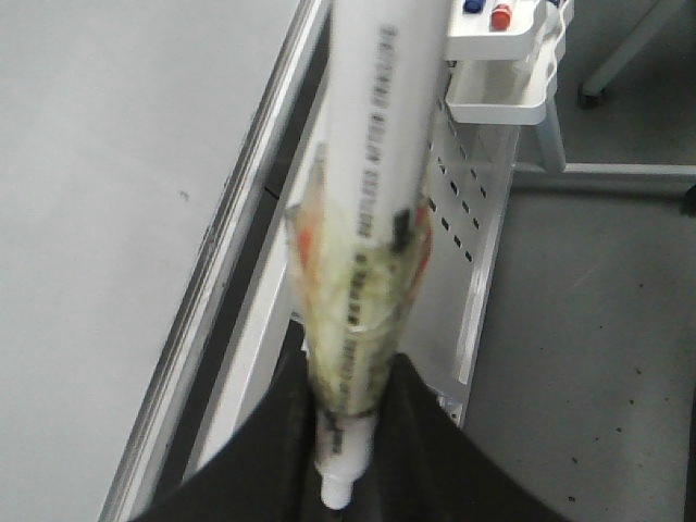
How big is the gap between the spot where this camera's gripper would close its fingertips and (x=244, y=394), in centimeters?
16.0

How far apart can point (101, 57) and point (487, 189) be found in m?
0.494

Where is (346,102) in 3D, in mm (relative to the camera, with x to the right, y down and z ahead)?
(0, -16, 65)

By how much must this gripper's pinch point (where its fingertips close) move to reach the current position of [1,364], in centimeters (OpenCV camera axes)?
(-10.4, 0.5, 4.6)

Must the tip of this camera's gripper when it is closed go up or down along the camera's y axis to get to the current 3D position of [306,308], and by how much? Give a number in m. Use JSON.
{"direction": "up", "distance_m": 0.021}

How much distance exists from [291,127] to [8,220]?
5.78 inches

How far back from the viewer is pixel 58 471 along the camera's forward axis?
182 millimetres

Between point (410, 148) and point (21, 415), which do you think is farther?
point (21, 415)

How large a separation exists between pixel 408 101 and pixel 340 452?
7.4 centimetres

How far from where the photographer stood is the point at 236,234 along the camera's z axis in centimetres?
24.4

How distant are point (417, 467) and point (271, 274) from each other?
212 millimetres

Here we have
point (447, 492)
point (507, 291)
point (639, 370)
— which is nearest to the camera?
point (447, 492)

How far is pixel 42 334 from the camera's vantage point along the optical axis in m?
0.173

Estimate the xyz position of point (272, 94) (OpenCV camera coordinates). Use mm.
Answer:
(-37, -70, 260)

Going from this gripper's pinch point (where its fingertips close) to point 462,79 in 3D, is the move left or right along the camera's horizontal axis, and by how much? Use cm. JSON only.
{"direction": "right", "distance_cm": 10.2}

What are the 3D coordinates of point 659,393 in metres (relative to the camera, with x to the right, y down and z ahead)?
(0.484, 0.240, 0.844)

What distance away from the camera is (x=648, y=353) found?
34.21 inches

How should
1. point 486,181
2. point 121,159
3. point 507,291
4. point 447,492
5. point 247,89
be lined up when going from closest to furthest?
point 447,492
point 121,159
point 247,89
point 486,181
point 507,291

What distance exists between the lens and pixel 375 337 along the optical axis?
0.282 ft

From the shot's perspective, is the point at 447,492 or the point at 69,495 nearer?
the point at 447,492

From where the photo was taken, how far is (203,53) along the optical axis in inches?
8.67

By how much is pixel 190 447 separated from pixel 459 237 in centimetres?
37.4

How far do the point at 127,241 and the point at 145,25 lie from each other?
0.257 ft

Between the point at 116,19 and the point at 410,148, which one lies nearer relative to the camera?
the point at 410,148

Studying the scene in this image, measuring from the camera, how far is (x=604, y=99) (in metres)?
1.039

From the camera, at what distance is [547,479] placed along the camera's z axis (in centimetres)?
86.9

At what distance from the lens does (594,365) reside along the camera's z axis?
2.937ft
